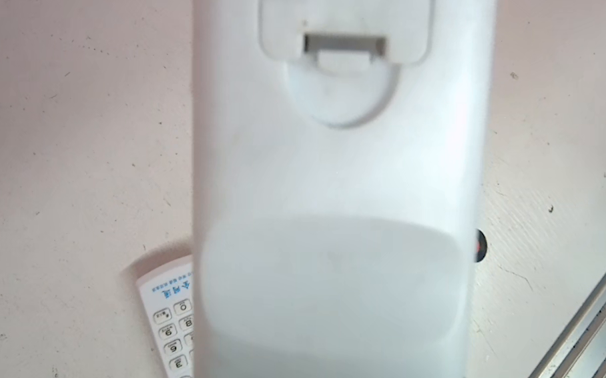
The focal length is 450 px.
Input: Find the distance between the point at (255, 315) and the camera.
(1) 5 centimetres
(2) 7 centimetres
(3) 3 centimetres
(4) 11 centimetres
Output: 2
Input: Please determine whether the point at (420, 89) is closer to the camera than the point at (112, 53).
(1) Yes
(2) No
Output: 1
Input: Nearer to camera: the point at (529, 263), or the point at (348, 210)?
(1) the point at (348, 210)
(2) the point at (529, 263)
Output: 1
